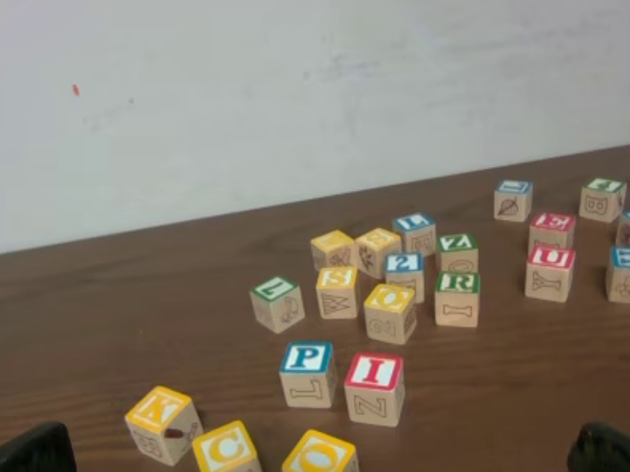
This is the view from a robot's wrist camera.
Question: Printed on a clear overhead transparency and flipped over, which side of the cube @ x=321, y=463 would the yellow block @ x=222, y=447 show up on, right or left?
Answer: right

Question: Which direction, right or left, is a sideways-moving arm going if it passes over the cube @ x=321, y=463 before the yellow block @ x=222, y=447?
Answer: left

